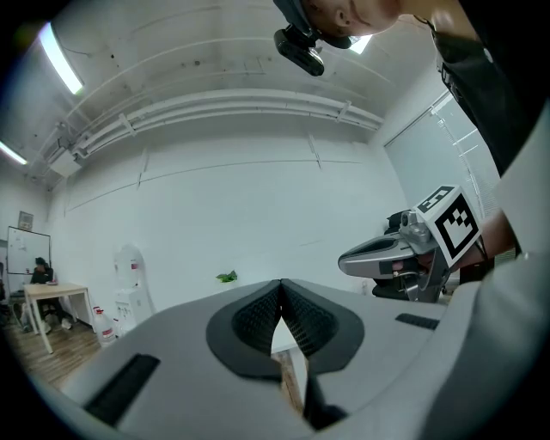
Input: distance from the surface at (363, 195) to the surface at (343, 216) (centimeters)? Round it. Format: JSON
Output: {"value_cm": 52}
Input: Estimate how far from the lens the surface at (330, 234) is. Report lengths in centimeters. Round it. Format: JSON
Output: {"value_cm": 140}
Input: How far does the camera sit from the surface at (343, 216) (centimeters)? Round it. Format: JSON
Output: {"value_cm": 147}
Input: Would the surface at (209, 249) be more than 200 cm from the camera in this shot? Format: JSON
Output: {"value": false}
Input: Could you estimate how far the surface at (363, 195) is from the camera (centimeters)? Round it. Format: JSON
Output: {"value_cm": 160}
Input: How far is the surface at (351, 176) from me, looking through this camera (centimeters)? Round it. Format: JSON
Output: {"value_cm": 164}
